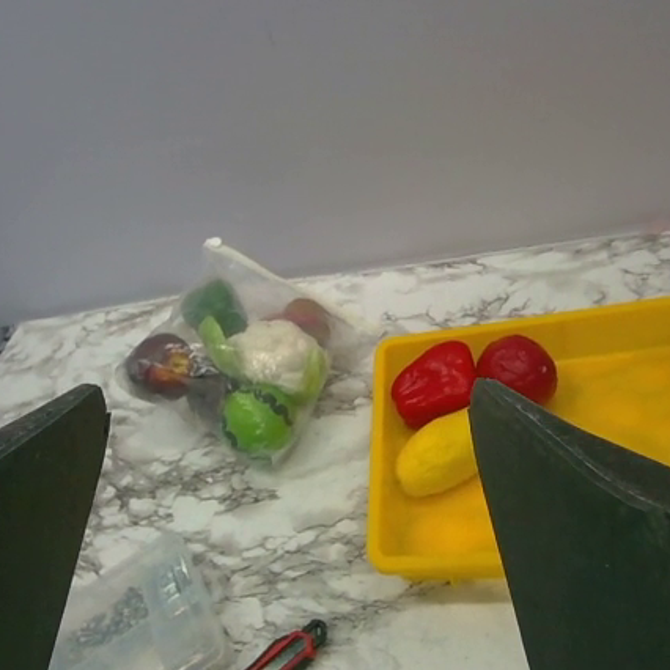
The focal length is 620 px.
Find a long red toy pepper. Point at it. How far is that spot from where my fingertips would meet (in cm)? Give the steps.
Where the fingertips would meet: pixel (285, 396), depth ≈ 14.9 cm
Long red toy pepper: pixel (434, 386), depth ≈ 59.4 cm
Forward = object depth − fingertip depth = 59.4 − 14.9 = 44.5 cm
Right of the fingertips ≈ 12.5 cm
Down from the fingertips ≈ 4.9 cm
Total distance = √(forward² + right² + down²) = √(44.5² + 12.5² + 4.9²) = 46.5 cm
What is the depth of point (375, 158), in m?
0.723
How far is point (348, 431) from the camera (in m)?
0.667
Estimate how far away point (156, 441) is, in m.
0.752
